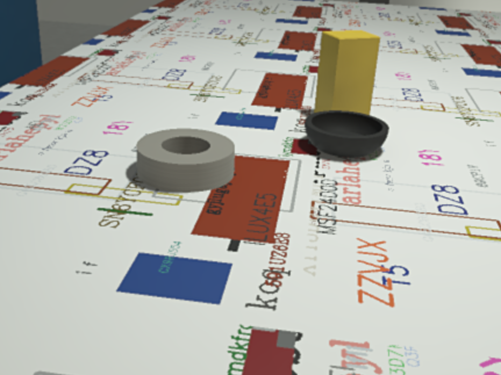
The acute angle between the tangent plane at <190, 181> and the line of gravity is 0°.
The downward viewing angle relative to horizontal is 25°.
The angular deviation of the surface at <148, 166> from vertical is 0°.
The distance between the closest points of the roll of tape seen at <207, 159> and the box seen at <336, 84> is 0.12 meters.
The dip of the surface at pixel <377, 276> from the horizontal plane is 0°.
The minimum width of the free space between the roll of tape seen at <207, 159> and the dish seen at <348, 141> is 0.07 meters.
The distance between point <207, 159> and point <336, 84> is 0.16 meters.
